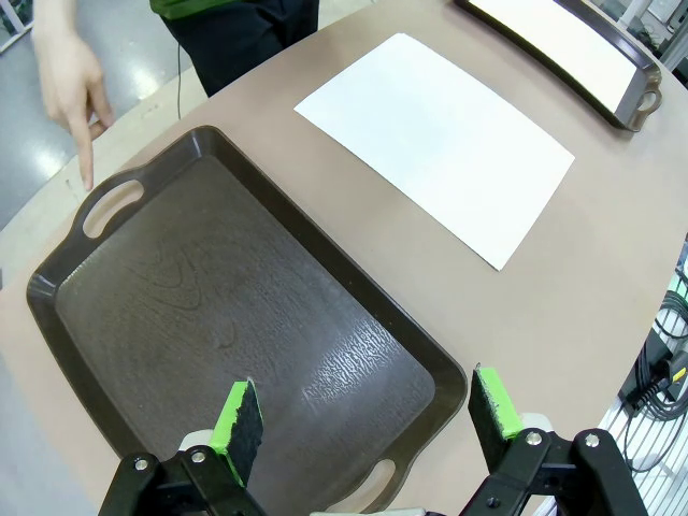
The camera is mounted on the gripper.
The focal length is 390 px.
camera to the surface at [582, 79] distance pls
Approximately 19.1 in

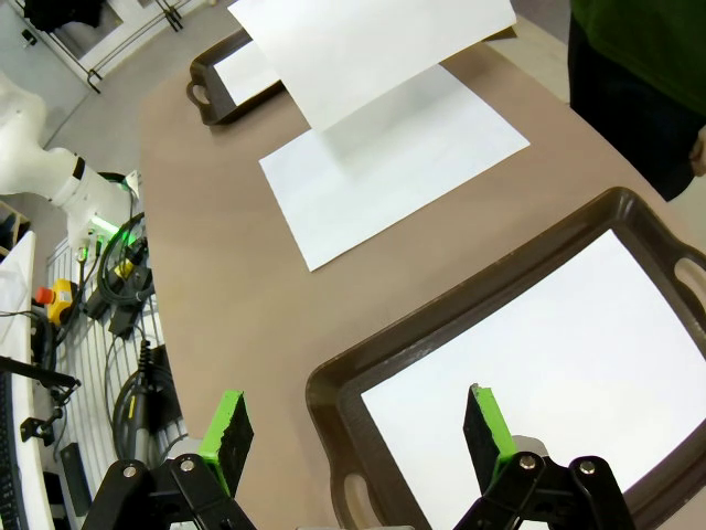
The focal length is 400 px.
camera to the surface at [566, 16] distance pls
Approximately 64.4 in

